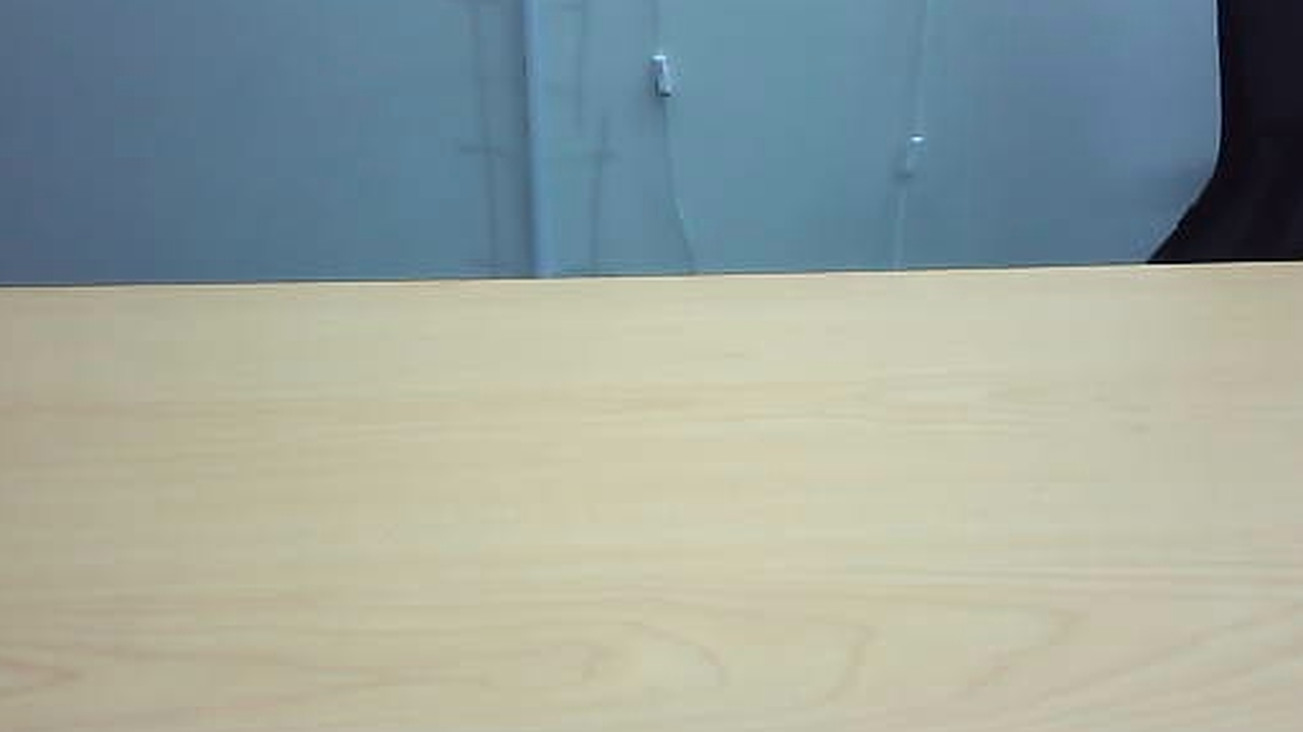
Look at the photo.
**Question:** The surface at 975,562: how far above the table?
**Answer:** Its height is 0 inches.

